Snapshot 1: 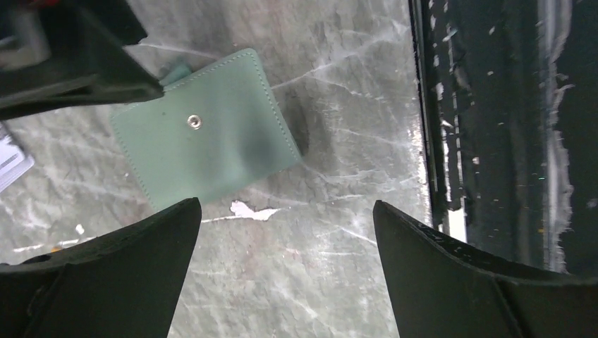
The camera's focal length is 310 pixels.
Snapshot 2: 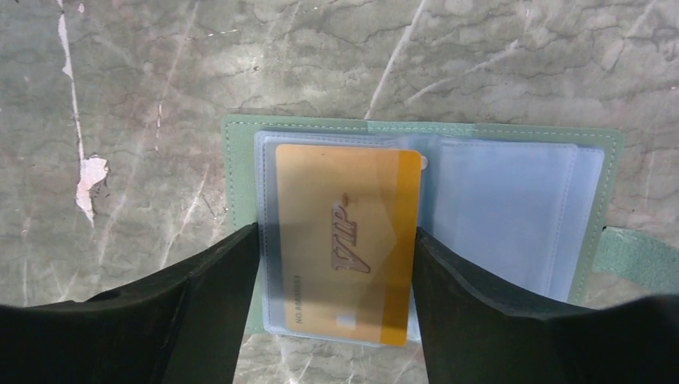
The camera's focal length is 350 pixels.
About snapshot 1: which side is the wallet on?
Left.
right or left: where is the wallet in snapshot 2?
Right.
